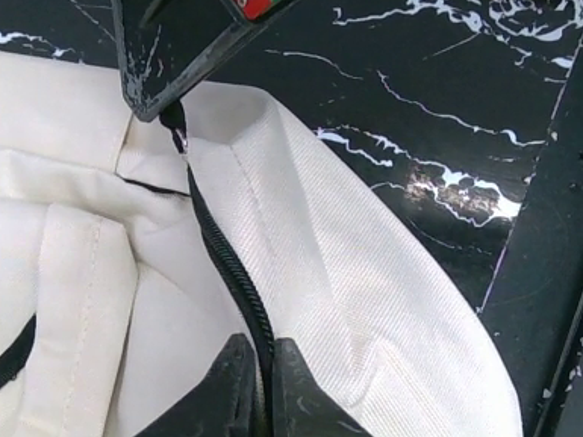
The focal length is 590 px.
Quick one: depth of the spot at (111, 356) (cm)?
24.3 centimeters.
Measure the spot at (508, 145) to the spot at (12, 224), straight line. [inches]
9.2 inches.
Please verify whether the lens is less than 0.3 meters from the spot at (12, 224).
Yes.
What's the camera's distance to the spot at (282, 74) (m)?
0.317 meters.
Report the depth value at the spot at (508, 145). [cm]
29.3 centimeters.
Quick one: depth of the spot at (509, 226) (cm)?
27.8 centimeters.
